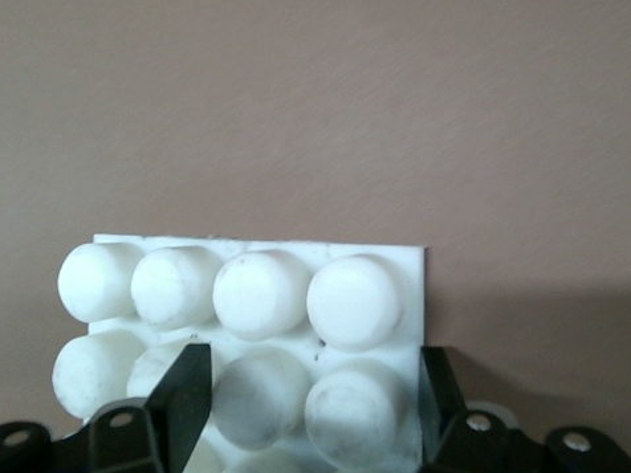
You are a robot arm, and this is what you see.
Query: Depth to the block at (x=312, y=325), please. Give it in meters.
Result: approx. 0.148 m
Query: Tell me the horizontal and vertical moves to align the end effector with the block at (x=312, y=325). Give it in meters.
Result: left 0.001 m and up 0.020 m
